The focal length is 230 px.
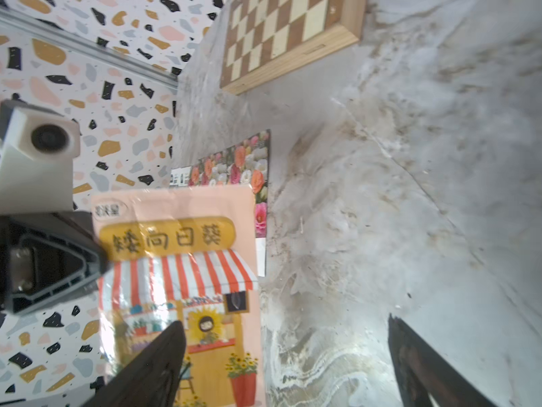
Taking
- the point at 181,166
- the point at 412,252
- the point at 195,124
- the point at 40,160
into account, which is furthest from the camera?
the point at 181,166

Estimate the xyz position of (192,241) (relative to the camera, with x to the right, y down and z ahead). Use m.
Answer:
(-0.051, 0.023, 0.155)

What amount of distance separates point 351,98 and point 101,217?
0.669ft

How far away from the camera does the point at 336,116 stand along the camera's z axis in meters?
0.203

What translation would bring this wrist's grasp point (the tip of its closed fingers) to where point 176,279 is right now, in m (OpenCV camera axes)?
(-0.069, -0.004, 0.060)

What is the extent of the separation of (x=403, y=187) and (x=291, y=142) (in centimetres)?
13.5

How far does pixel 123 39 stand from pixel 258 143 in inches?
24.46

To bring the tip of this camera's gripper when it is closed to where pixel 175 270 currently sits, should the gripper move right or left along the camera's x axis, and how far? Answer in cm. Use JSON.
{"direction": "left", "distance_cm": 7.0}

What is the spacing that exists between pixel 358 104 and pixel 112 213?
0.195 meters

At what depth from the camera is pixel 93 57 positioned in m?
0.694

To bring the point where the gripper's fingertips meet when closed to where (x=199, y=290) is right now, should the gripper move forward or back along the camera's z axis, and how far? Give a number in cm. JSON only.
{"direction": "forward", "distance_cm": 6.0}

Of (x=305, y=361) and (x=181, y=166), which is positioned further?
(x=181, y=166)

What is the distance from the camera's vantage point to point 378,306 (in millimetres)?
158

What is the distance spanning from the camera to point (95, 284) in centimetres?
15.9

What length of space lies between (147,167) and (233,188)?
2.438 feet

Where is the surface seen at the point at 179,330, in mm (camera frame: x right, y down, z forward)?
(-36, 47, 94)

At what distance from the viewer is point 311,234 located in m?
0.217

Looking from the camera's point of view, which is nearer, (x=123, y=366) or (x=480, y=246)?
(x=480, y=246)

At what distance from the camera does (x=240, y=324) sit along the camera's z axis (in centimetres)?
15.9

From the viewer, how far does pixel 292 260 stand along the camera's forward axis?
0.777 ft

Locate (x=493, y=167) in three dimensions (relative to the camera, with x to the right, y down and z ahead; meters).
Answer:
(0.119, -0.018, 0.113)

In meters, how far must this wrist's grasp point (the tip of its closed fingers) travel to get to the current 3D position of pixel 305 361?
0.148

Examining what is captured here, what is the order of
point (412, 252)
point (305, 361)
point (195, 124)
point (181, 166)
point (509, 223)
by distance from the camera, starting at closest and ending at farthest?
point (509, 223) → point (412, 252) → point (305, 361) → point (195, 124) → point (181, 166)

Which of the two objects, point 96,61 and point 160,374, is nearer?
point 160,374

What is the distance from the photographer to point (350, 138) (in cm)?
18.9

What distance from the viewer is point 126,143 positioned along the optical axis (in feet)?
2.470
